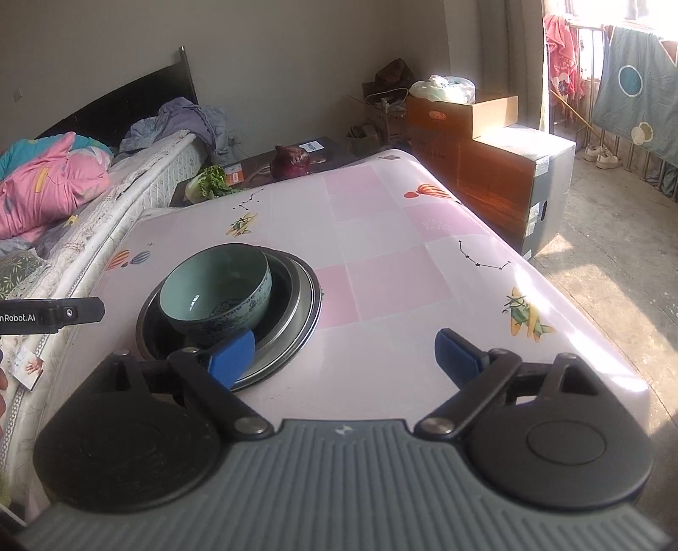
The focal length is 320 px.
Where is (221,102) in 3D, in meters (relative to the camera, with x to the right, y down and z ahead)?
(-0.768, -0.983, 1.710)

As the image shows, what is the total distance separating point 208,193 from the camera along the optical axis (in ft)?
2.29

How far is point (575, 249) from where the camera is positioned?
103.9cm

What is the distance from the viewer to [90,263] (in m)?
0.56

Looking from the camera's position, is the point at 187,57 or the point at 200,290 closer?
the point at 200,290

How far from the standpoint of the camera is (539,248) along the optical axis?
105.2 centimetres

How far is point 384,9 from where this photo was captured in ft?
5.02

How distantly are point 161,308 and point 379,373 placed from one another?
0.671ft

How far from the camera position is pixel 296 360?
0.28m

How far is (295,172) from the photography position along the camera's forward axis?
728 mm

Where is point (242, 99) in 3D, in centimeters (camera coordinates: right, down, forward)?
(-63.6, -100.2, 173.2)

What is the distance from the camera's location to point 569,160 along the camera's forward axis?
899 millimetres

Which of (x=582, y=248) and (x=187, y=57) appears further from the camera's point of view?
(x=187, y=57)

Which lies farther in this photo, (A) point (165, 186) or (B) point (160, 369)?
(A) point (165, 186)

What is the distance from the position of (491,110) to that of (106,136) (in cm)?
218.4

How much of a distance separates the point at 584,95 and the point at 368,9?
1801 millimetres

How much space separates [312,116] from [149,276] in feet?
5.69

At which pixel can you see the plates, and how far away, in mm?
(305, 313), 269 mm
